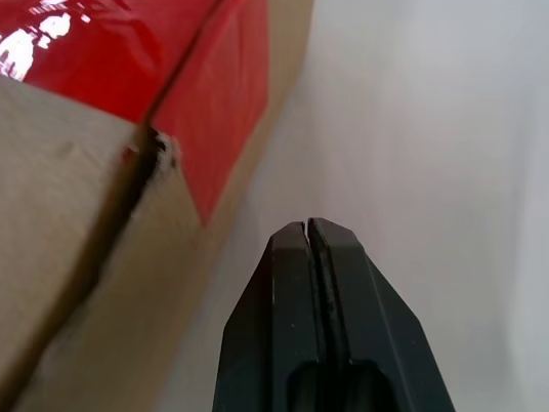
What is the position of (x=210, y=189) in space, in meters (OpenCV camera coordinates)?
(-0.013, -0.003, 0.083)

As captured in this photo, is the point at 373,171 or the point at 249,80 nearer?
the point at 249,80

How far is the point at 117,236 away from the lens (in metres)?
0.060

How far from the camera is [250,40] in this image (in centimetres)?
7.9

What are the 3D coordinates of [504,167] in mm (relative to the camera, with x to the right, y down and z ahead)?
(75, -12, 128)

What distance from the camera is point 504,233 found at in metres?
0.118

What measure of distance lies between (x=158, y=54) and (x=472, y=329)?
0.331ft

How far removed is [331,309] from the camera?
64 millimetres

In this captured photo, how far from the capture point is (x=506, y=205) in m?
0.122

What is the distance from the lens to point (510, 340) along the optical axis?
0.105 metres

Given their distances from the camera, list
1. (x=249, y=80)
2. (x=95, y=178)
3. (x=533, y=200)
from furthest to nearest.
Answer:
(x=533, y=200), (x=249, y=80), (x=95, y=178)

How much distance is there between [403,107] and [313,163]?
0.039 m

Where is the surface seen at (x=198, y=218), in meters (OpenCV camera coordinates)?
(-0.015, 0.003, 0.082)

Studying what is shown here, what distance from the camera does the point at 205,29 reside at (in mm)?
66

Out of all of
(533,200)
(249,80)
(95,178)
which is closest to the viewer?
(95,178)

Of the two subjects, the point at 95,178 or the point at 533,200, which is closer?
the point at 95,178

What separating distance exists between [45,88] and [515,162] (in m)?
0.132

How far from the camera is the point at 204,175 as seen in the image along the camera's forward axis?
7.8 cm

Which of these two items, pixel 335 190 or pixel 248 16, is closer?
pixel 248 16

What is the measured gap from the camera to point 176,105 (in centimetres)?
6.2

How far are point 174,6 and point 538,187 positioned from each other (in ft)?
0.389

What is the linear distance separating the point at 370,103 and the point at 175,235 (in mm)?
92

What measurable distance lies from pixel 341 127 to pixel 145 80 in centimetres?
8.4
